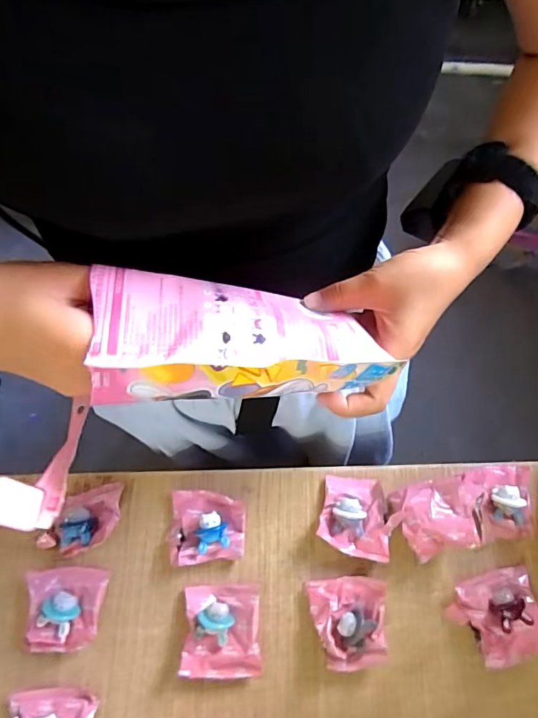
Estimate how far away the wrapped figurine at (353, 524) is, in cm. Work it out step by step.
Endpoints: (353, 477), (353, 558)
Physical size ≈ 8.4 cm
Size in pixels = 558 − 477 = 81 px
Focal length ≈ 480 px
Distance from the camera = focal length × physical size / size in pixels = 480 × 8.4 / 81 = 49.8 cm
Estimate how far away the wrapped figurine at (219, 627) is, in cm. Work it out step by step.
Endpoints: (219, 585), (219, 681)
Physical size ≈ 9.1 cm
Size in pixels = 681 − 585 = 96 px
Distance from the camera = focal length × physical size / size in pixels = 480 × 9.1 / 96 = 45.5 cm
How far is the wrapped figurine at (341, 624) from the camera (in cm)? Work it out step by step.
Endpoints: (346, 576), (346, 673)
Physical size ≈ 9.3 cm
Size in pixels = 673 − 576 = 97 px
Distance from the camera = focal length × physical size / size in pixels = 480 × 9.3 / 97 = 46.0 cm
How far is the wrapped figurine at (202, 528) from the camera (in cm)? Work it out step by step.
Endpoints: (202, 490), (202, 564)
Physical size ≈ 7.6 cm
Size in pixels = 564 − 490 = 74 px
Distance from the camera = focal length × physical size / size in pixels = 480 × 7.6 / 74 = 49.3 cm
